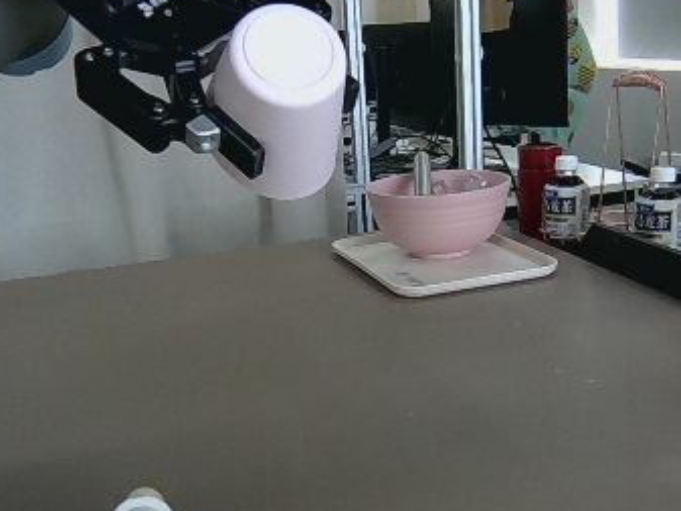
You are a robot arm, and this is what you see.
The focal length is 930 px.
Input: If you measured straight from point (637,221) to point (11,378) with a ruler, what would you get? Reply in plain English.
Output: Straight-line distance, point (637,221) to point (11,378): 76.4 centimetres.
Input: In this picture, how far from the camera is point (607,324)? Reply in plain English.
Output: Point (607,324) has a depth from the camera of 95.8 centimetres.
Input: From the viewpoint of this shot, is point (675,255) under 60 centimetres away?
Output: no
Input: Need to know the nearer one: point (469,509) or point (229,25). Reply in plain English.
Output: Of the two, point (469,509) and point (229,25), the one nearest the camera is point (229,25).
